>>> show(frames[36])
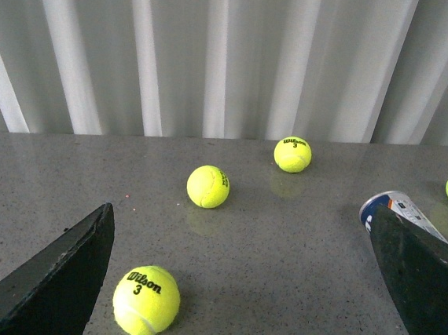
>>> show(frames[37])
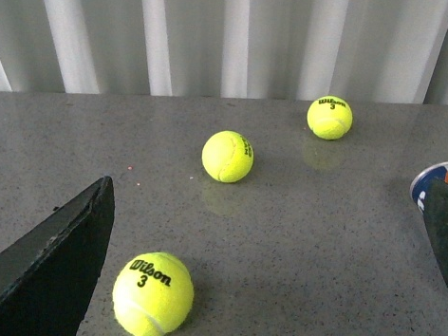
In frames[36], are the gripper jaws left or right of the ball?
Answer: right
